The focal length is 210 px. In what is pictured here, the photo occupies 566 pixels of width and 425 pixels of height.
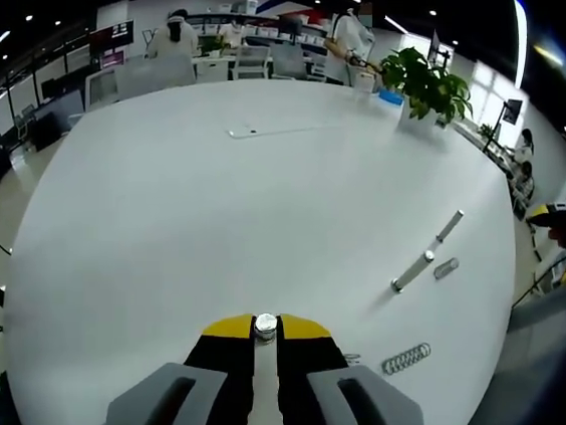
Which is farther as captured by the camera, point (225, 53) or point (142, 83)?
point (225, 53)

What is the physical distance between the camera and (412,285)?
199 mm

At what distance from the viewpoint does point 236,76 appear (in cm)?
237.6

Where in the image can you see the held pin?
(264,324)

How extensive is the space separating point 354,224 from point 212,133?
31.5cm

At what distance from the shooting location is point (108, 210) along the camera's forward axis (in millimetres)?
211

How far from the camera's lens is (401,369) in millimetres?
132

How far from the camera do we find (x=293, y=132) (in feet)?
1.413

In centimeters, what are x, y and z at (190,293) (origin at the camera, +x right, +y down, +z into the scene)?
(-8.0, 7.1, 16.3)

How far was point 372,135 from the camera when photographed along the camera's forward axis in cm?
51.4

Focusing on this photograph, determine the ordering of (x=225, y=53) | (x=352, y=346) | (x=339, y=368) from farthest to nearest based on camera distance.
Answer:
(x=225, y=53), (x=352, y=346), (x=339, y=368)

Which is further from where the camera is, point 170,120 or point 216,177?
point 170,120

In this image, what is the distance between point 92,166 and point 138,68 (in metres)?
0.812

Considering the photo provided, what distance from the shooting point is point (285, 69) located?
6.084 feet

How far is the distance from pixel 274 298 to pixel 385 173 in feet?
1.044

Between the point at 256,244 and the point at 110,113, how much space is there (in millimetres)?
738

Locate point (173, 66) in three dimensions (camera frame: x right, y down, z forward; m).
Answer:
(-0.572, -0.792, 0.830)

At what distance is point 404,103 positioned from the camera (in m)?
0.625
